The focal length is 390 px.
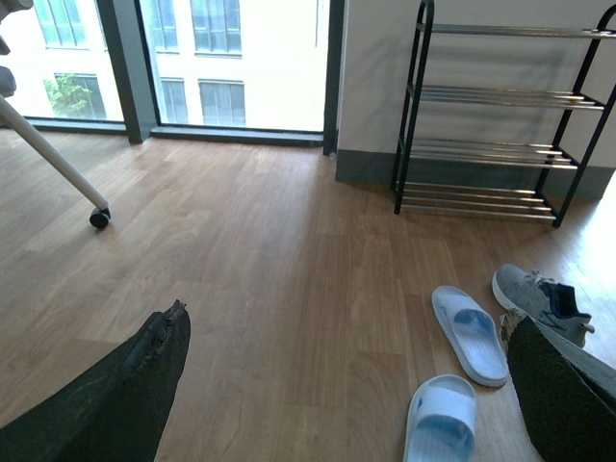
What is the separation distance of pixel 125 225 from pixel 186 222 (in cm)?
17.3

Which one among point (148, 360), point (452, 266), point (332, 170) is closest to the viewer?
point (148, 360)

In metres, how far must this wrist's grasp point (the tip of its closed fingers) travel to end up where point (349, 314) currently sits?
0.724

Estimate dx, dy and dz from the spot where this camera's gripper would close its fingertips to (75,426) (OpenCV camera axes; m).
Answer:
(-0.045, 0.009, -0.042)

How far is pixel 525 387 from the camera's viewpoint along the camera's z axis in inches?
3.43

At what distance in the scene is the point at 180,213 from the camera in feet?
3.862

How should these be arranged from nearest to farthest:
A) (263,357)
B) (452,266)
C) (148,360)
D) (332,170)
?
(148,360) → (263,357) → (452,266) → (332,170)

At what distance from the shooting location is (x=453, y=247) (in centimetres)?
102.2

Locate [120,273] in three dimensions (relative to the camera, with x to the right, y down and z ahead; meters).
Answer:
(-0.447, 0.092, 0.915)

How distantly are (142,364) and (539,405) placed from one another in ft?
0.276

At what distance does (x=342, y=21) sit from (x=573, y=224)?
100.5cm

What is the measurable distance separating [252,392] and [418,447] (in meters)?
0.276

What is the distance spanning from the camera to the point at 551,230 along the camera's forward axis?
3.604 ft

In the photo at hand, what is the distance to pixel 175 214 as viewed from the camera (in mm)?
1171

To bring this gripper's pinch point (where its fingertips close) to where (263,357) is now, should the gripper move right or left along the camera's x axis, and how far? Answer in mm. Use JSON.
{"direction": "left", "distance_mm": 92}

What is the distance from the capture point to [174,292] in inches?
33.82

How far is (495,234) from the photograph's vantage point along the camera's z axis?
3.536 feet

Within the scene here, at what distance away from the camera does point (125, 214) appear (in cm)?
117.5

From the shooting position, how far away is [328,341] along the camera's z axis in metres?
0.747

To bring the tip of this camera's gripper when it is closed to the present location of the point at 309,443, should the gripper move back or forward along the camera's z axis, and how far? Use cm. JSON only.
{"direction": "forward", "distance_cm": 48.0}

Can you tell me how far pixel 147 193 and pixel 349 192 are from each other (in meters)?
0.684

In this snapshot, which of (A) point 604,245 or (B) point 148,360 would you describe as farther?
(A) point 604,245

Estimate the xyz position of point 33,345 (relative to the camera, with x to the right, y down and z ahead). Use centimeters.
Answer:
(-52.3, 20.9, 72.5)

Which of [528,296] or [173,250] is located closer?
[528,296]

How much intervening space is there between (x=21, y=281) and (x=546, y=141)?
1538mm

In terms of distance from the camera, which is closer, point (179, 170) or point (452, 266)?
point (452, 266)

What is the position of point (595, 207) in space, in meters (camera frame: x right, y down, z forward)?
(0.919, -0.089, 1.217)
